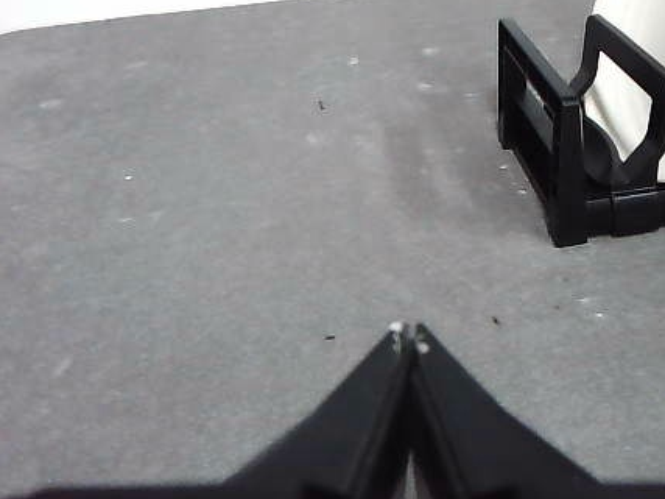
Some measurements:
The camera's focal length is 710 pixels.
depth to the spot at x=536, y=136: 36.4 centimeters
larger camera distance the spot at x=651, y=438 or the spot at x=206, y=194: the spot at x=206, y=194
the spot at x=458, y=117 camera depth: 46.8 centimeters
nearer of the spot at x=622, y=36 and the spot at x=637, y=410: the spot at x=637, y=410
